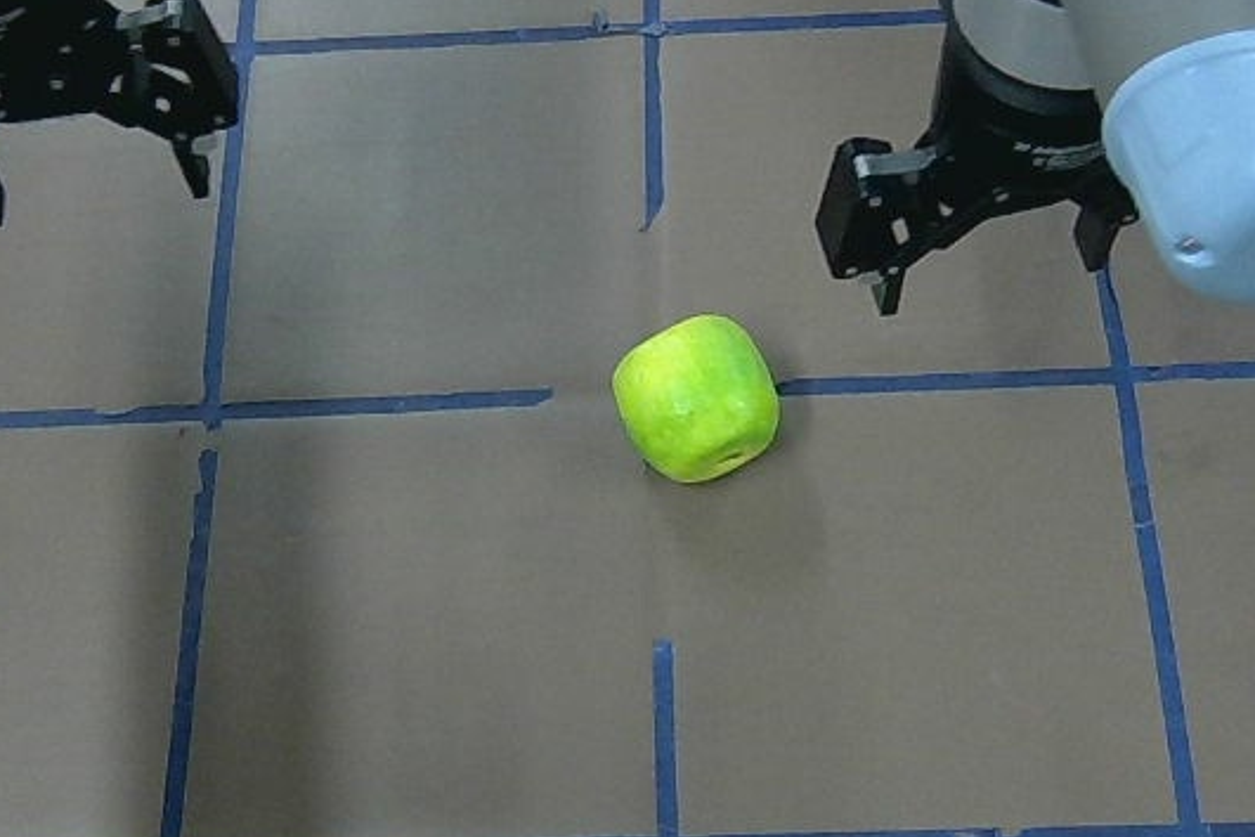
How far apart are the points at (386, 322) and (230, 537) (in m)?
0.144
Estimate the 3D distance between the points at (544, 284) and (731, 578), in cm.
19.9
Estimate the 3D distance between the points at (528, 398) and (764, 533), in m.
0.147
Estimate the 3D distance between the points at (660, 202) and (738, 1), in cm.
14.6
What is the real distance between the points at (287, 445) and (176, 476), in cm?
6.0
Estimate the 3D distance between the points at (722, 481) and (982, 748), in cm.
18.6
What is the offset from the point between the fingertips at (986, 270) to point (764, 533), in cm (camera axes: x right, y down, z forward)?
-8.5, 12.3, 13.2
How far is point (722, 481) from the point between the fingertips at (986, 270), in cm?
20.4
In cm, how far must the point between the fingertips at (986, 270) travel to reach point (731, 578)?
21.5
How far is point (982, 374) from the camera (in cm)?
87.5
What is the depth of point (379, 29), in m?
0.990
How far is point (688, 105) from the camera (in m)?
0.956
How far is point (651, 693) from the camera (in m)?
0.817
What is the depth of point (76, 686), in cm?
83.5
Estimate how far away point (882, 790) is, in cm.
79.3
